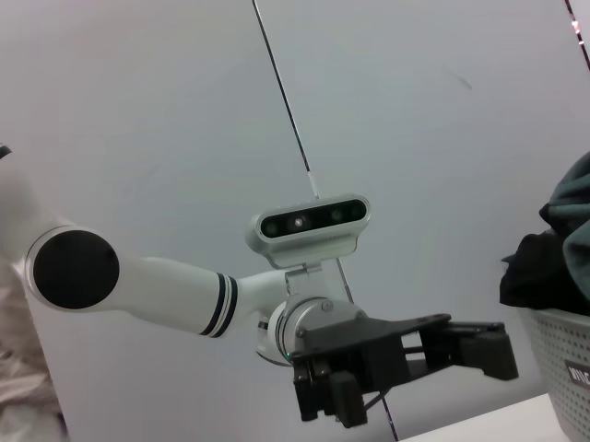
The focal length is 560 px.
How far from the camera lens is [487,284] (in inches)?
28.73

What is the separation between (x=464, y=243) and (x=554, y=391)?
239 mm

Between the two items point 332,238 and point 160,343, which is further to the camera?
point 160,343

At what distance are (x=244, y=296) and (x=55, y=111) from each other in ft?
1.312

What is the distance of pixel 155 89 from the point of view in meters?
0.721

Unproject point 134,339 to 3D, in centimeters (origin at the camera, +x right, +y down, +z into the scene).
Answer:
(-21.0, 14.8, 70.8)

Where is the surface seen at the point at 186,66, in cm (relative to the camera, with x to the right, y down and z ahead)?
(-14.8, -20.2, 72.5)

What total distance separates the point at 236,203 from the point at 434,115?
0.942 feet

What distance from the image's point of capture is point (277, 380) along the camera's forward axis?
0.712m

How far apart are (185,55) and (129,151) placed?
14.4 centimetres

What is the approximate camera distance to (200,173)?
72.2 centimetres

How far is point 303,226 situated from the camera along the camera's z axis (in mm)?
408

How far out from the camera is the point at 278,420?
70.8 centimetres

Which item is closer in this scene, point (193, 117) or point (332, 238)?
point (332, 238)

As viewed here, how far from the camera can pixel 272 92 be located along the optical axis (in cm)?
74.4

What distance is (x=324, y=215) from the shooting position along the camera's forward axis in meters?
0.407
